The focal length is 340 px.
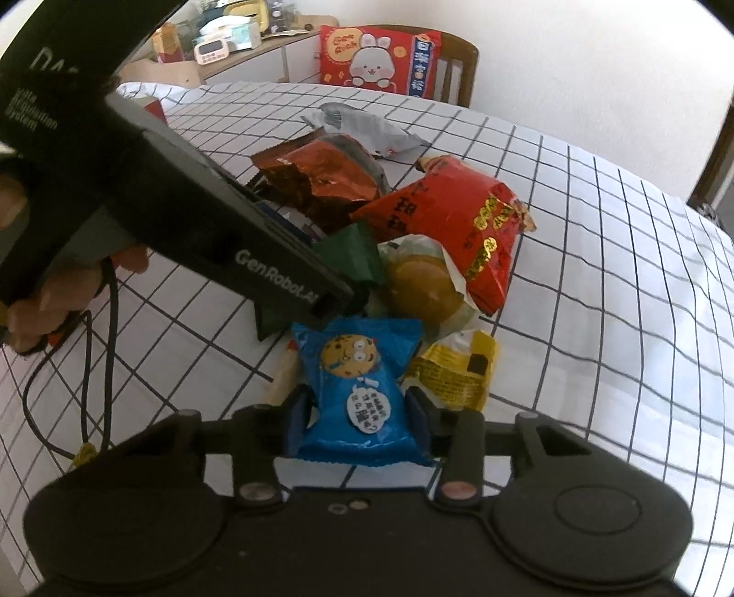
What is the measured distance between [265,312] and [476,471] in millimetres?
164

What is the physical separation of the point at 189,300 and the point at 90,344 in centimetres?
9.5

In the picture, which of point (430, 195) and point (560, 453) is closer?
point (560, 453)

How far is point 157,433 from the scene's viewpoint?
0.233 feet

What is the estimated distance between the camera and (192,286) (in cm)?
23.1

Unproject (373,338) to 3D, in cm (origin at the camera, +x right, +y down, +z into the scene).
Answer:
(0.6, 1.2, 15.5)

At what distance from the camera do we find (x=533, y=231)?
0.830 feet

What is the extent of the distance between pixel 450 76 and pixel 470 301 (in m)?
0.95

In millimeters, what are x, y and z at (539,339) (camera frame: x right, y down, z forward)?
(114, 17, 196)

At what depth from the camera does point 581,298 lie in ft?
0.70

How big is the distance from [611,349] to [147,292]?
0.34m

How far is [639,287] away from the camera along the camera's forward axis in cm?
21.7

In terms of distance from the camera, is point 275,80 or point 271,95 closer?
point 271,95

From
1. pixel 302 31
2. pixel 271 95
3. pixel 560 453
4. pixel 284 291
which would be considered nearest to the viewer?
pixel 560 453

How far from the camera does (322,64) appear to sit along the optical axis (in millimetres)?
831

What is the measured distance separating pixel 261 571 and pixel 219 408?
15.7 cm

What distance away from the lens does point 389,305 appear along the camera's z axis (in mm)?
197

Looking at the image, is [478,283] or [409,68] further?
[409,68]

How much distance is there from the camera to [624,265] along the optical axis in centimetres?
23.1

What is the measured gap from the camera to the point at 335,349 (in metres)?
0.14

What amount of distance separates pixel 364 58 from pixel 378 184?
84.9 cm

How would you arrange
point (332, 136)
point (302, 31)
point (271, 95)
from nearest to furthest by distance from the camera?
point (332, 136) → point (271, 95) → point (302, 31)

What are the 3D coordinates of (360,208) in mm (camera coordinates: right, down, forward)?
(0, -67, 211)
